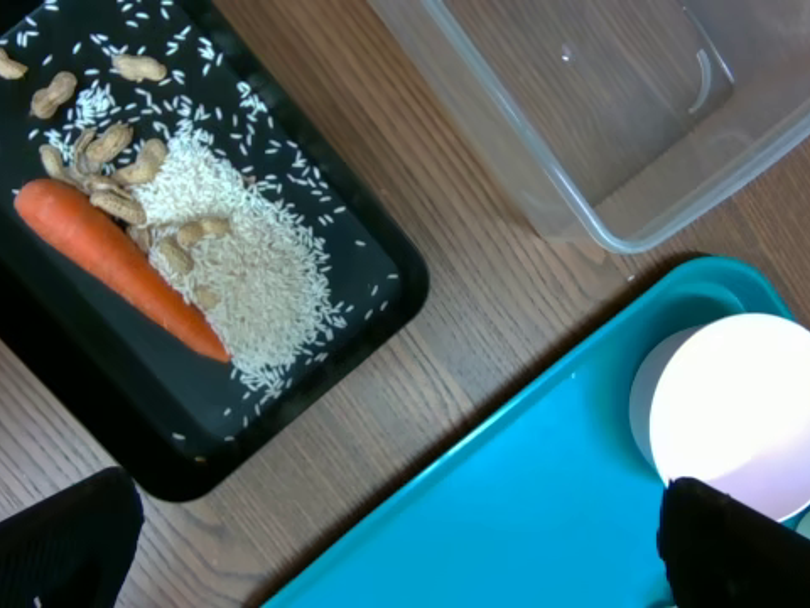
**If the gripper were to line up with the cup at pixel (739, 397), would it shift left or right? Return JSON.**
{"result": "right"}

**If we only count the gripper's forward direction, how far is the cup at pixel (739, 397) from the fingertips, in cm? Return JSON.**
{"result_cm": 20.3}

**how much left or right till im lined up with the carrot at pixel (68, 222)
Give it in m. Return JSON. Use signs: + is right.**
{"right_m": -0.171}

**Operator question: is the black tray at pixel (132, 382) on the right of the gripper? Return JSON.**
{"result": false}

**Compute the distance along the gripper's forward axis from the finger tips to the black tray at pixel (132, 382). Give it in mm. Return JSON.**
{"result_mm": 188}

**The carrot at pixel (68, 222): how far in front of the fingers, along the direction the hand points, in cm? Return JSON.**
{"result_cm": 19.8}

